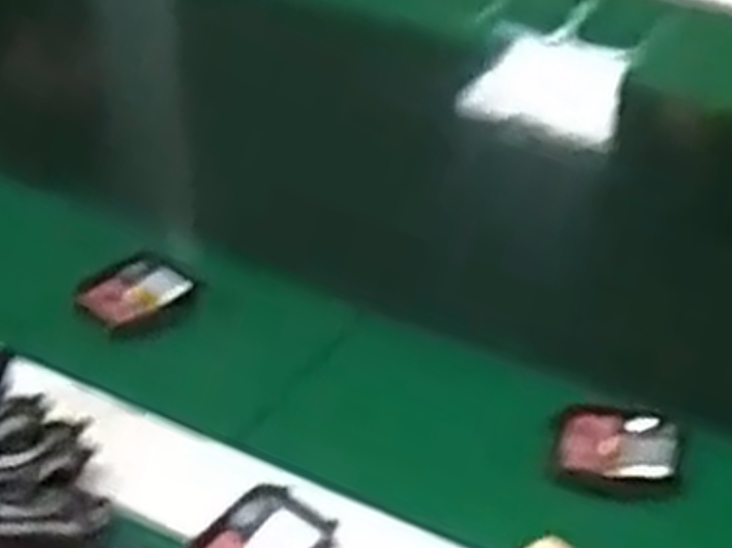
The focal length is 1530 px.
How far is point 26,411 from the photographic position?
0.534m

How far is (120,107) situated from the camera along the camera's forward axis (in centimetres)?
117.2

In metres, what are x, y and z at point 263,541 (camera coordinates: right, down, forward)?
(-0.033, 0.086, 0.489)

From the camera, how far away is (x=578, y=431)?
0.534 m

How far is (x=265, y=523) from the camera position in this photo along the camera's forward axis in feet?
1.615

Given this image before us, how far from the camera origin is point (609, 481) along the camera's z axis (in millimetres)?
517

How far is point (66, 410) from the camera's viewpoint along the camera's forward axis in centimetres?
53.8

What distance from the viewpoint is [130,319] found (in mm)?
592

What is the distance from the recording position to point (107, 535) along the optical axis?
482 millimetres

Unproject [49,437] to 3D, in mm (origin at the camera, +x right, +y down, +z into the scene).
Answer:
(-108, 56, 520)

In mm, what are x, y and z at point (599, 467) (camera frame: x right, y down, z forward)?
(80, 66, 518)

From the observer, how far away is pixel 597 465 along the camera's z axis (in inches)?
20.40
